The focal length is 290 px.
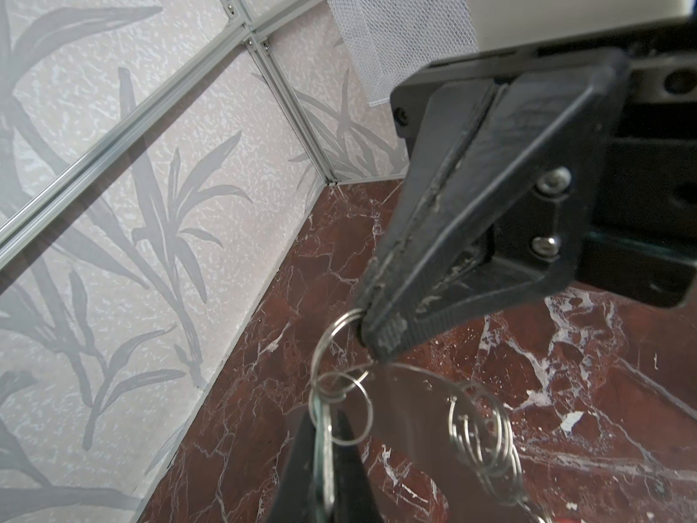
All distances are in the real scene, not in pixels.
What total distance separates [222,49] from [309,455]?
27.29 inches

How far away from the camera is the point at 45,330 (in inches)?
15.43

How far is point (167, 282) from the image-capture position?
53.0 cm

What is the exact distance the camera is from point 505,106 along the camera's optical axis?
8.1 centimetres

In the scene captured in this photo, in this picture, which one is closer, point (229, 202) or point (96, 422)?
point (96, 422)

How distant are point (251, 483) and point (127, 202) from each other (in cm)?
46.6

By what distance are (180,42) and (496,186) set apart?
67.1 cm

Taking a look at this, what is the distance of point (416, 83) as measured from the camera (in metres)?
0.110

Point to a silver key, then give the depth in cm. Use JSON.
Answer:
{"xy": [324, 448], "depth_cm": 7.5}

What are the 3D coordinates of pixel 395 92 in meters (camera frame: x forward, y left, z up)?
(0.119, -0.018, 0.063)

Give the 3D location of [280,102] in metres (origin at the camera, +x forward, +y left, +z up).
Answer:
(0.719, 0.173, 0.370)

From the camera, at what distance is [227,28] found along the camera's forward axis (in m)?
0.572

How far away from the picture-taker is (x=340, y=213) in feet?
2.372

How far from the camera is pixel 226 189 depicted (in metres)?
0.620

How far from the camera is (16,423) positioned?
1.222 feet

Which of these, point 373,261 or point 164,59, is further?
point 164,59

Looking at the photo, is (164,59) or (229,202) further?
(229,202)

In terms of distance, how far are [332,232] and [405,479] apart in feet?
1.528
